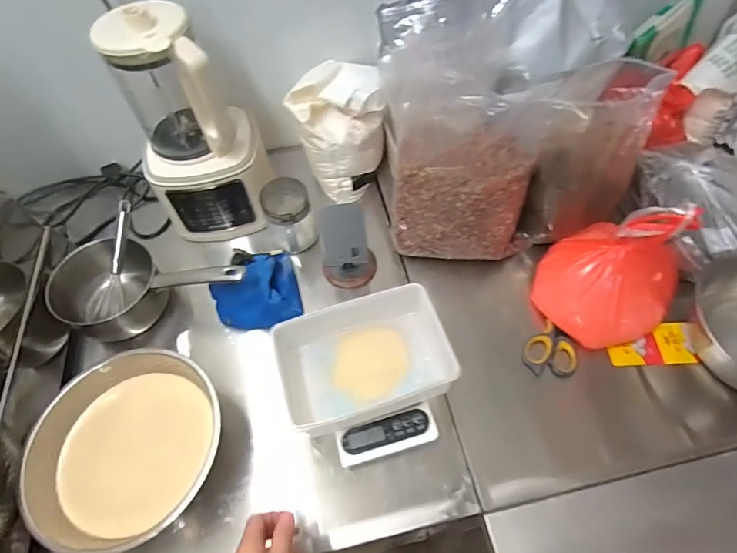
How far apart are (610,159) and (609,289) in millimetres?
189

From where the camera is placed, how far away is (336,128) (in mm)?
770

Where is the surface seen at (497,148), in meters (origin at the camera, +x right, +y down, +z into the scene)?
(0.192, -0.192, 0.646)

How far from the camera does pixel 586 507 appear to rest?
535 mm

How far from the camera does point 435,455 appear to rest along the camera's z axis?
58.3cm

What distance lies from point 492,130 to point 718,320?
41.2 cm

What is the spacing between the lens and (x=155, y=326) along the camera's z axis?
736 mm

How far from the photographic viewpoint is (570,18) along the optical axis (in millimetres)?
642

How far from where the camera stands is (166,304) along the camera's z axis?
28.84 inches

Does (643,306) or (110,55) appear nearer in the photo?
(110,55)

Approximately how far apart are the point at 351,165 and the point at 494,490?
56.5 centimetres

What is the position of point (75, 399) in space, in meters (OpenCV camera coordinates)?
(-0.404, 0.169, 0.601)

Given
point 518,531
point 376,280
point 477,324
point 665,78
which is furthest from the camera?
point 376,280

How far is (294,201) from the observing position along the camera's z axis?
2.433 feet

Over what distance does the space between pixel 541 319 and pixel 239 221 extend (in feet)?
1.746

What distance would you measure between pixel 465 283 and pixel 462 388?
0.621 feet

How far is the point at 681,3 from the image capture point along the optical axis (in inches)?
30.15

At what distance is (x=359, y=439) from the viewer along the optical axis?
58.5 cm

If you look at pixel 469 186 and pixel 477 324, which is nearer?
pixel 469 186

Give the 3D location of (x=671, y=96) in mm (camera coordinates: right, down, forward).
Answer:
(555, -329, 790)

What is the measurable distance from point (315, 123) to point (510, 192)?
35.2 centimetres

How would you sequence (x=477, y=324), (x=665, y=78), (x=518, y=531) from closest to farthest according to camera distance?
(x=518, y=531)
(x=665, y=78)
(x=477, y=324)
